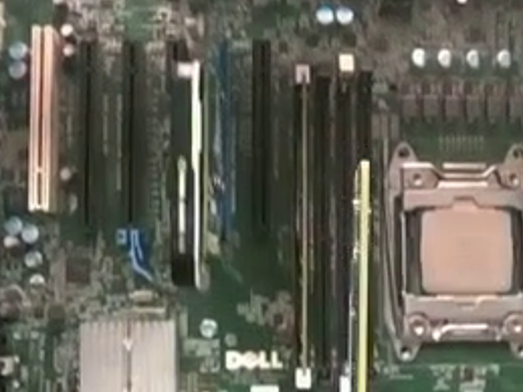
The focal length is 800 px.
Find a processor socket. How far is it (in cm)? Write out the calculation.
Location: (463, 221)
Opposite edges: (466, 164), (466, 340)
Span in pixels = 340 - 164 = 176 px
Actual span ≈ 8.3 cm
Distance from the camera = focal length · actual span / span in pixels = 800 · 8.3 / 176 = 37.7 cm
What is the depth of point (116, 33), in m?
0.384
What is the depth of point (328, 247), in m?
0.379
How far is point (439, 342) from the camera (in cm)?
38.1
